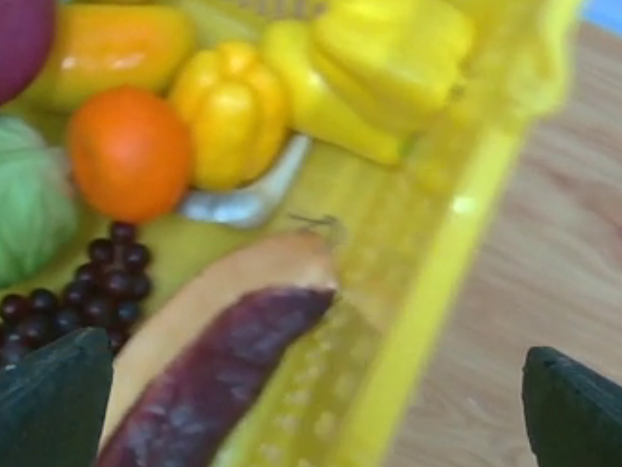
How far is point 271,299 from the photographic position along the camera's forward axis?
43.9 centimetres

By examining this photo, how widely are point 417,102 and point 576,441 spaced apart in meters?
0.299

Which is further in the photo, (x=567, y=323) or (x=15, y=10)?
(x=567, y=323)

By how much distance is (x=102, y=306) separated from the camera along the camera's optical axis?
1.371 feet

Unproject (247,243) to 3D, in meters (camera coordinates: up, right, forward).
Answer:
(-0.007, -0.041, 0.471)

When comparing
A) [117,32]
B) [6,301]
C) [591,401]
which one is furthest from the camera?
[117,32]

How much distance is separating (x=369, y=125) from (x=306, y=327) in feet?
0.426

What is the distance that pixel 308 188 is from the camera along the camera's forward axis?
48.9 centimetres

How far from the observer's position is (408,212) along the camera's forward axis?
333mm

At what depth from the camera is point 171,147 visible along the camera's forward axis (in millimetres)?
404

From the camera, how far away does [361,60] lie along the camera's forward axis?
39.4cm

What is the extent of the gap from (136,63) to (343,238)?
0.169 meters

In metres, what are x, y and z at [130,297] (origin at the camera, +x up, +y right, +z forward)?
(-0.039, -0.108, 0.434)

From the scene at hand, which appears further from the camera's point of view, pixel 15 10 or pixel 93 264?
pixel 93 264

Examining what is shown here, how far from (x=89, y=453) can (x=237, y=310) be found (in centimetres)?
29.6

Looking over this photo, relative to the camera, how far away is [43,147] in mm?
413

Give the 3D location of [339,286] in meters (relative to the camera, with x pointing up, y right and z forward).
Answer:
(-0.033, 0.018, 0.444)

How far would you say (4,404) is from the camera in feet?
0.333

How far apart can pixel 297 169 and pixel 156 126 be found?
0.369 feet

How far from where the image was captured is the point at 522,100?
9.88 inches

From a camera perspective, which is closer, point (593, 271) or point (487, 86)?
point (487, 86)

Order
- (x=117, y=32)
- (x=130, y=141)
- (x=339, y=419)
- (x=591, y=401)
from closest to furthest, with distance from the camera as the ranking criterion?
(x=591, y=401)
(x=339, y=419)
(x=130, y=141)
(x=117, y=32)

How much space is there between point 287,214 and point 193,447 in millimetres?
161
